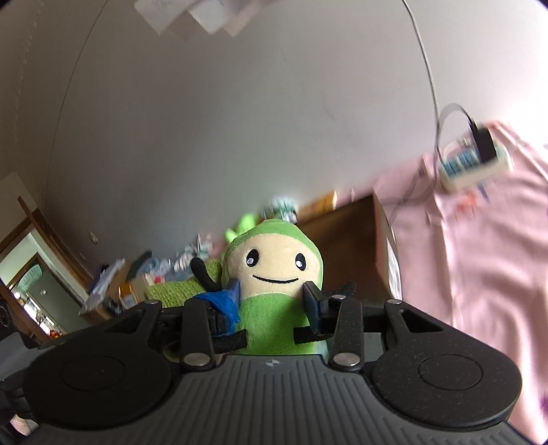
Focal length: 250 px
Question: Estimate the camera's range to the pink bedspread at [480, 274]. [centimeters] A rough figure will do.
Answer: 26 centimeters

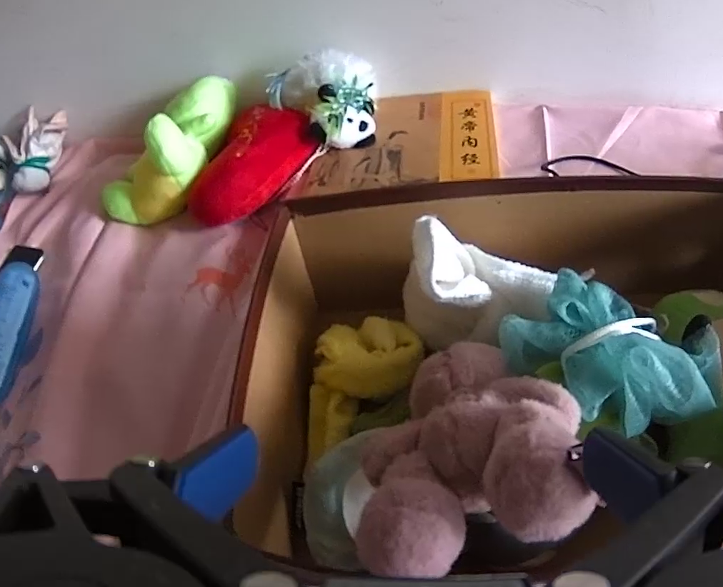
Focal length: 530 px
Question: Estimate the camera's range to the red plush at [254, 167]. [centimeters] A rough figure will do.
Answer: 48 centimeters

